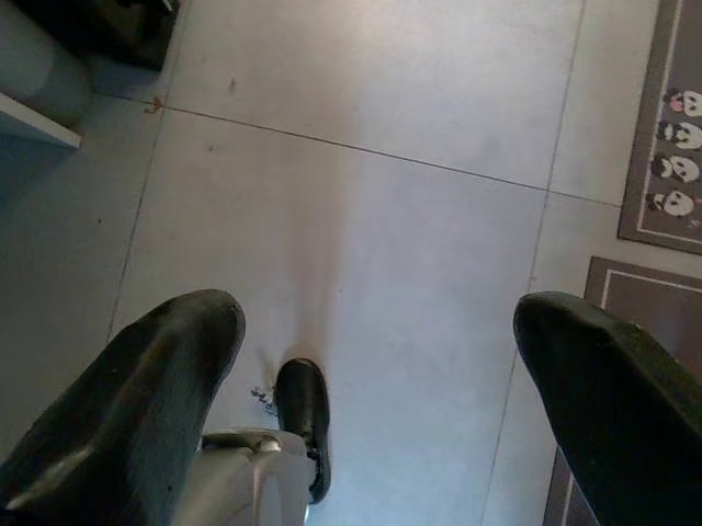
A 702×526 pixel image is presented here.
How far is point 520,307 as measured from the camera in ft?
0.343

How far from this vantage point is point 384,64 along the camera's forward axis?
642 mm

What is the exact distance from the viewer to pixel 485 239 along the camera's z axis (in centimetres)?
64.4

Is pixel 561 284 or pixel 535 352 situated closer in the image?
pixel 535 352

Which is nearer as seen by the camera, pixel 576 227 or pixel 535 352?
pixel 535 352

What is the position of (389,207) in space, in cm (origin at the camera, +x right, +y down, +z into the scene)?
(5.7, -8.0, 64.1)

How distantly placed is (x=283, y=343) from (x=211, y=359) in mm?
568

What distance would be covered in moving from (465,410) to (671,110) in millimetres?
546

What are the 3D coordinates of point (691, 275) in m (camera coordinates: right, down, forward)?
(0.504, 0.019, 0.642)

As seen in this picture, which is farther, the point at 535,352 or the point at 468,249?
the point at 468,249

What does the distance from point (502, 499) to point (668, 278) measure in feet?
1.341

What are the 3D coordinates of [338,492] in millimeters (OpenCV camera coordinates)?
(-19, 344, 652)

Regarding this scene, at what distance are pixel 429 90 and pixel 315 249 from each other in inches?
11.40

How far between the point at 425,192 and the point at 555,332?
573mm

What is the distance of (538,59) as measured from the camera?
2.133ft

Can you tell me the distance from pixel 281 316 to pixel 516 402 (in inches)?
14.46

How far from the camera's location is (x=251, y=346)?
0.644 m

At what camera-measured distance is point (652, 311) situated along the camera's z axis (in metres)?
0.641

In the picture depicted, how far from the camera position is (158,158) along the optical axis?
0.636 meters

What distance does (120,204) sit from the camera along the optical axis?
2.093 ft

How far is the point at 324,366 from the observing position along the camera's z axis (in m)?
0.639
